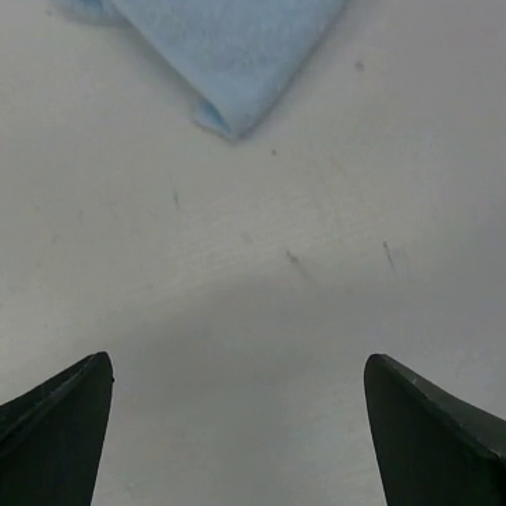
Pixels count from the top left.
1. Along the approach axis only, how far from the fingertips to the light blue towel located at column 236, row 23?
Something like 0.148 m.
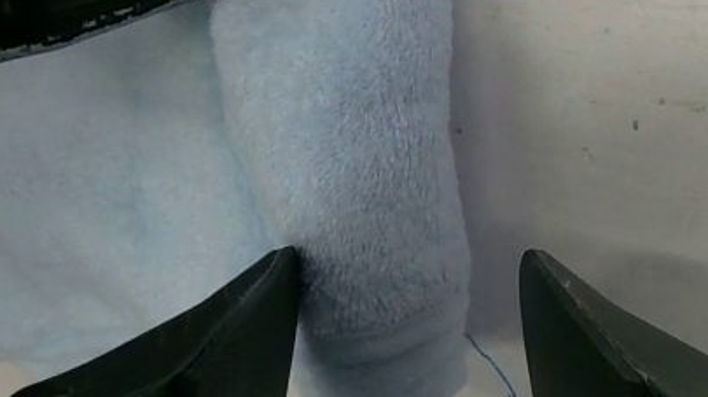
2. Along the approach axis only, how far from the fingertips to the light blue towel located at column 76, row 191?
Something like 0.060 m.
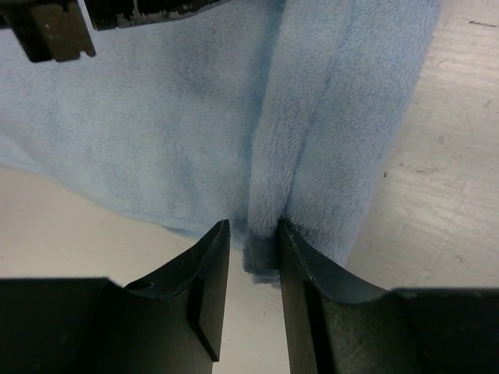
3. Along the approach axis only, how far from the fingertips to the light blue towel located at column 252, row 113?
Something like 0.034 m.
